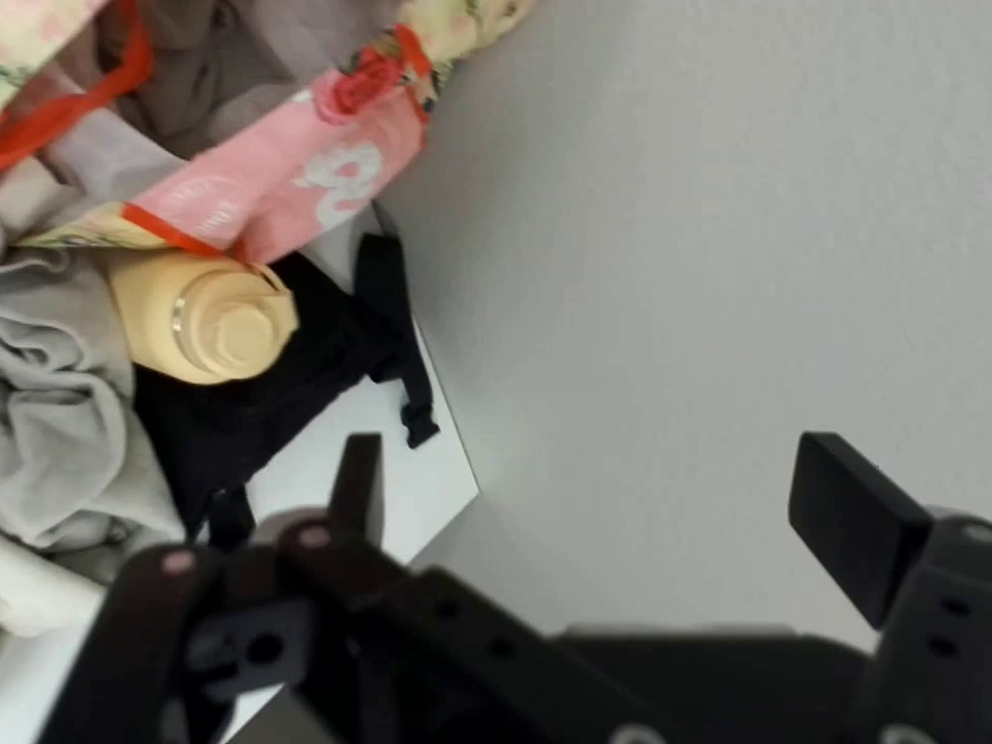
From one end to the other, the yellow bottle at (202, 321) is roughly 12.2cm.
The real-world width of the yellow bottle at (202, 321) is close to 8.4cm.
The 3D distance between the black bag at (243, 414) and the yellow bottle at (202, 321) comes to 19.0cm.
